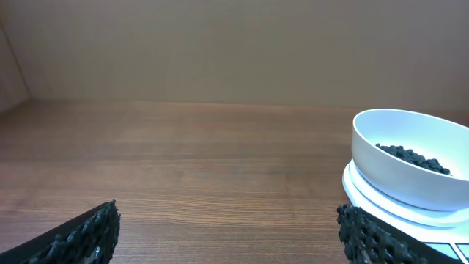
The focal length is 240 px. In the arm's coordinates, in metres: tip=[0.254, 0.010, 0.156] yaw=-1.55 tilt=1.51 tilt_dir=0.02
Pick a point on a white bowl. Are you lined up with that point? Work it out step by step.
White bowl: pixel (434, 191)
Spot straight below the gripper: below the picture
Error right in the picture ≈ 0.205 m
Error up in the picture ≈ 0.114 m
Picture right, in the arm's axes = (cos(yaw), sin(yaw)) = (cos(-1.55), sin(-1.55)) = (0.021, -1.000)
Picture up, in the arm's axes = (-sin(yaw), cos(yaw)) = (1.000, 0.021)
Move = error right * picture right + error up * picture up = 0.205 * (0.021, -1.000) + 0.114 * (1.000, 0.021) = (0.118, -0.203) m
Target = tip + move = (0.254, 0.010) + (0.118, -0.203) = (0.372, -0.193) m
Length of the move = sqrt(0.118^2 + (-0.203)^2) = 0.235 m
Lined up (within 0.02 m)? 0.235 >= 0.02, so no
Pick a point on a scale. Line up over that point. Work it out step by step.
Scale: pixel (437, 227)
Spot straight below the gripper: below the picture
Error right in the picture ≈ 0.233 m
Error up in the picture ≈ 0.114 m
Picture right, in the arm's axes = (cos(yaw), sin(yaw)) = (cos(-1.55), sin(-1.55)) = (0.021, -1.000)
Picture up, in the arm's axes = (-sin(yaw), cos(yaw)) = (1.000, 0.021)
Move = error right * picture right + error up * picture up = 0.233 * (0.021, -1.000) + 0.114 * (1.000, 0.021) = (0.119, -0.231) m
Target = tip + move = (0.254, 0.010) + (0.119, -0.231) = (0.373, -0.221) m
Length of the move = sqrt(0.119^2 + (-0.231)^2) = 0.260 m
Lined up before the move (within 0.02 m)? 0.260 >= 0.02, so no
